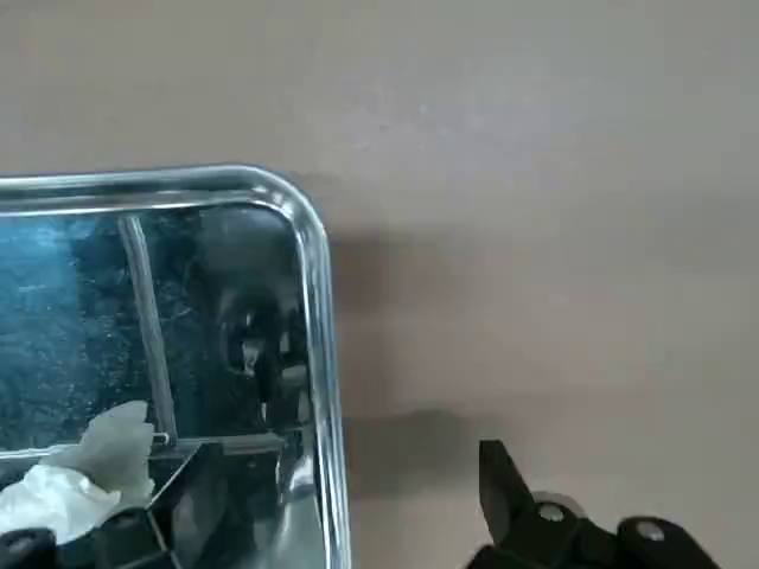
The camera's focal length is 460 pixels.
Relative to the gripper, where exactly is the metal tray seen at (172, 289): left/right, above/below, ahead/behind in millimeters? A rough figure will do. Use a full sentence.

Expressed in the hand's own frame, the displacement to the metal tray seen at (172, 289) is 60 millimeters left, 54 millimeters up and 1 millimeter forward.

